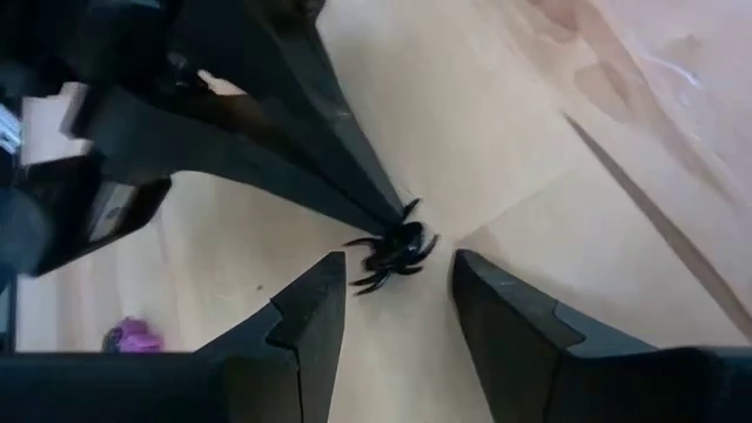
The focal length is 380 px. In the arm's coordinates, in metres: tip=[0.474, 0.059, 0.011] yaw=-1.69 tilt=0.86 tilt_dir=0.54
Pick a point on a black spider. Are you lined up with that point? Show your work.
Black spider: at (394, 249)
Spot straight below the gripper: (421, 277)
Offset right in the image ≈ -0.007 m
Offset up in the image ≈ 0.008 m
Image right, in the arm's axes = (cos(yaw), sin(yaw)) = (cos(-1.69), sin(-1.69)) = (-0.119, -0.993)
Image up, in the arm's axes = (-sin(yaw), cos(yaw)) = (0.993, -0.119)
Move = offset right × image right + offset up × image up = -0.007 × (-0.119, -0.993) + 0.008 × (0.993, -0.119) = (0.009, 0.006) m
Goal = tip + move = (0.474, 0.059) + (0.009, 0.006) = (0.483, 0.065) m
Length of the move = √(0.009² + 0.006²) = 0.011 m
Lined up (within 0.02 m)? 0.011 < 0.02, so yes
